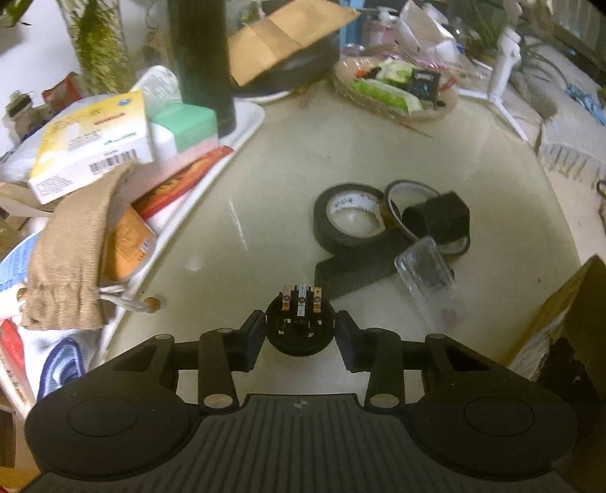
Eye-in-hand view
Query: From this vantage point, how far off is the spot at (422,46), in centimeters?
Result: The spot at (422,46) sits about 49.0 centimeters away.
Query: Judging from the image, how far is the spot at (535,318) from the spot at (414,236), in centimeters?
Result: It comes to 14.7 centimeters.
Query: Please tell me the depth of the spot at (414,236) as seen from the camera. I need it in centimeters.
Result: About 20.0 centimeters from the camera.
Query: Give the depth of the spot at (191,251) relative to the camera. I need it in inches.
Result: 8.9 inches or so.
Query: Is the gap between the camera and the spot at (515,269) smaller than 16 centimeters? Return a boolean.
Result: false
